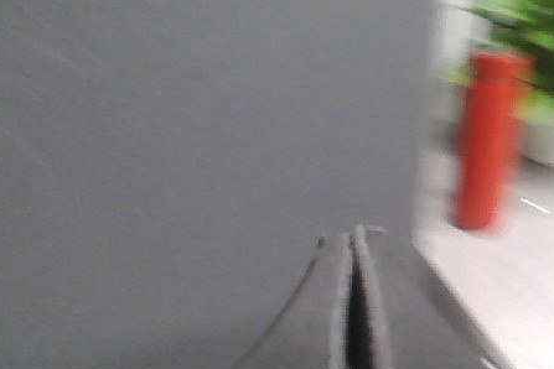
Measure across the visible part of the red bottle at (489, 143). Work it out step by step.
True size: about 21.2 cm
Edges: (478, 227), (502, 52)
Size in pixels = sqrt((502 - 478)^2 + (227 - 52)^2) = 177 px
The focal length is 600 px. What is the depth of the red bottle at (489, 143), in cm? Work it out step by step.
Distance from the camera = focal length * true size / size in pixels = 600 * 21.2 / 177 = 71.9 cm
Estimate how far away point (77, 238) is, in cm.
34.9
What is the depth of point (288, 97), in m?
0.360
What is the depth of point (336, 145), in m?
0.381
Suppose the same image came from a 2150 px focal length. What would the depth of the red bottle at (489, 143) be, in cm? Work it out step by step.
Distance from the camera = focal length * true size / size in pixels = 2150 * 21.2 / 177 = 257.5 cm
